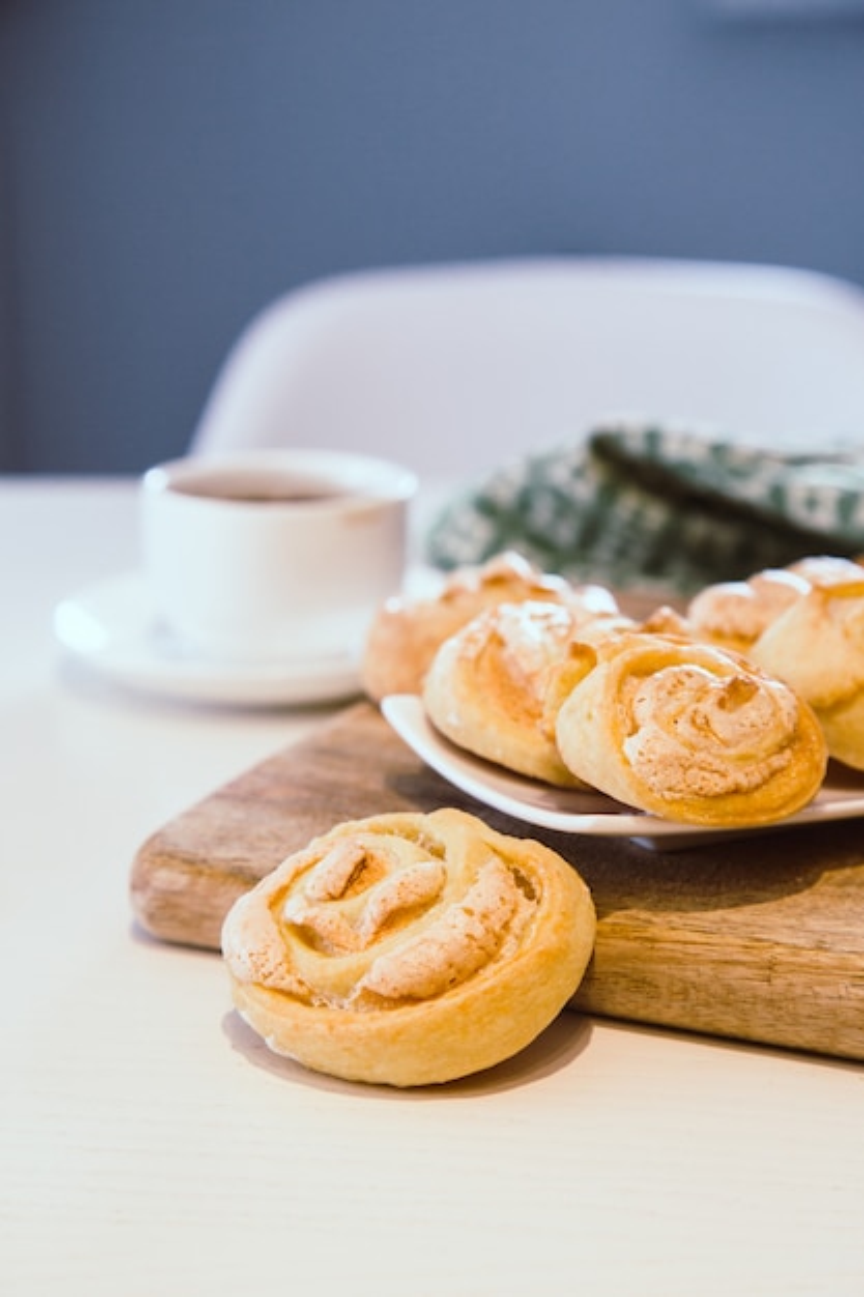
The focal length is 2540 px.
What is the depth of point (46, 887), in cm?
70.2
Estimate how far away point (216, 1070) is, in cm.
61.6
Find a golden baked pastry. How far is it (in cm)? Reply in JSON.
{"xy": [409, 949], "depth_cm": 60.1}
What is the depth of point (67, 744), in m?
0.81
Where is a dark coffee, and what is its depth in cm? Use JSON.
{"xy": [260, 487], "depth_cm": 91.9}
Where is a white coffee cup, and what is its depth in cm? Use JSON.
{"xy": [274, 550], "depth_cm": 85.5}
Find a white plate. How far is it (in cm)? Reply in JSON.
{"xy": [170, 668], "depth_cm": 83.5}
